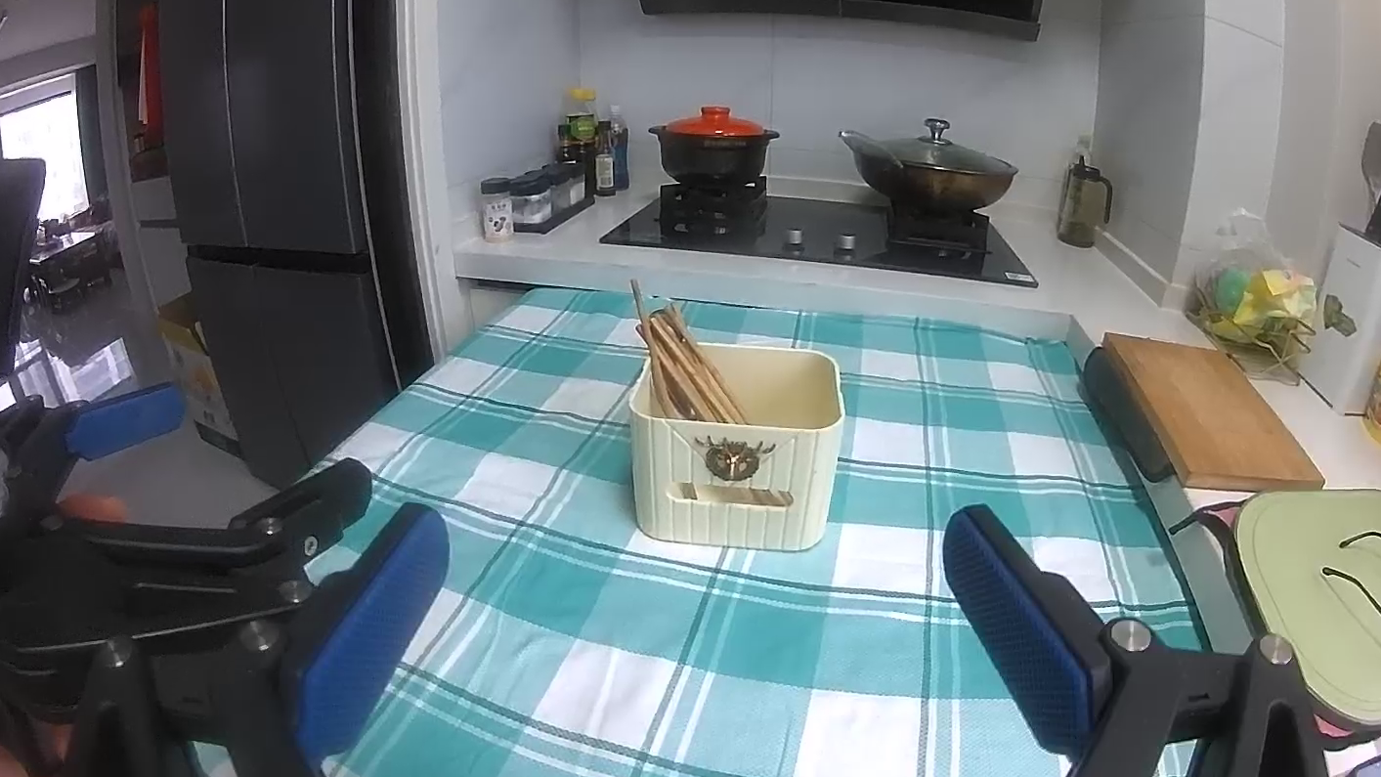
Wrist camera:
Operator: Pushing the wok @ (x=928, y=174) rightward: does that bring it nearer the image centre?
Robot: no
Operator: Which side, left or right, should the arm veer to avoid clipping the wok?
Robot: left
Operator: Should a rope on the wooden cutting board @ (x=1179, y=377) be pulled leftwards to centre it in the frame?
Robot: yes
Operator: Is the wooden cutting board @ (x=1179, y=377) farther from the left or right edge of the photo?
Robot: left
